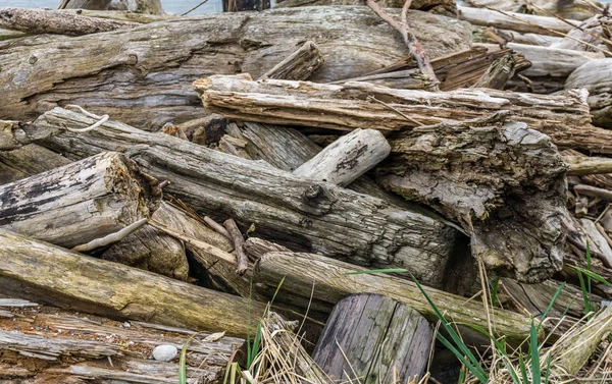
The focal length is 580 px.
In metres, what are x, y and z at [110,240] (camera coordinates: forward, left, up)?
(2.60, 0.87, -0.22)

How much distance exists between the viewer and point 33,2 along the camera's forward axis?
7703mm

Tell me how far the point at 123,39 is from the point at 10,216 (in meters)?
2.34

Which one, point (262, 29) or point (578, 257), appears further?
point (262, 29)

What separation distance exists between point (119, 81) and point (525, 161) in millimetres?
3165

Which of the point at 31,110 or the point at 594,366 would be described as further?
the point at 31,110

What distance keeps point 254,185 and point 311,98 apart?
0.77 m

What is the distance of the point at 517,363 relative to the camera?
254cm

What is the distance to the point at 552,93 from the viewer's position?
4.91m

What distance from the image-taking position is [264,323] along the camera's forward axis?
247 centimetres

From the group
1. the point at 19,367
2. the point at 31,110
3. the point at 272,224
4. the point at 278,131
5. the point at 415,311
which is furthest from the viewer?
the point at 31,110

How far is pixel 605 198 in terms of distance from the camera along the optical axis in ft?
13.8

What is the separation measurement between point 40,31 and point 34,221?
2930 mm

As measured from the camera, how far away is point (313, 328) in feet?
9.29

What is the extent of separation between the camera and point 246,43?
459cm

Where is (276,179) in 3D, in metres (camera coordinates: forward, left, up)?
(3.15, 0.16, 0.07)

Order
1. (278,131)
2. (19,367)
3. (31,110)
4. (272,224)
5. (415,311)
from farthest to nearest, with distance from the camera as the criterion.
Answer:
(31,110) → (278,131) → (272,224) → (415,311) → (19,367)

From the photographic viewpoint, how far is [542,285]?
3.38 metres

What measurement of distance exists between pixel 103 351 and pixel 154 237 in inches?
32.8

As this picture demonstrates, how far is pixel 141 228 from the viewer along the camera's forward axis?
2902 millimetres

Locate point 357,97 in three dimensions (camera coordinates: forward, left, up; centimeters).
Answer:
(360, -32, 58)

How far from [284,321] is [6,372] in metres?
1.08

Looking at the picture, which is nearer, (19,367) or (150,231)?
(19,367)
